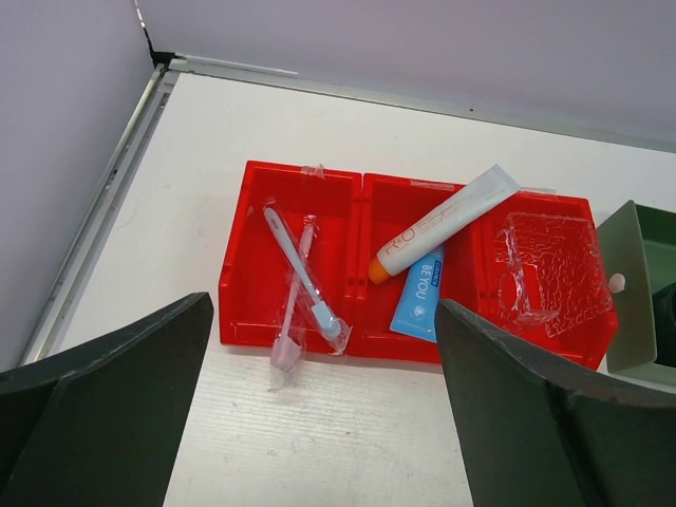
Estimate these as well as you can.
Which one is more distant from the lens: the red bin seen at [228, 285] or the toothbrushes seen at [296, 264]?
The toothbrushes

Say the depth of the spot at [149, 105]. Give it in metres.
0.575 m

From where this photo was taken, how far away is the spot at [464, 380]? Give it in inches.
4.5 in

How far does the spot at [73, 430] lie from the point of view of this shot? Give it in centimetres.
7.3 cm

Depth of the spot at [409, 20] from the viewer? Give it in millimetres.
521 mm

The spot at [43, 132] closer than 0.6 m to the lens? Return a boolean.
True

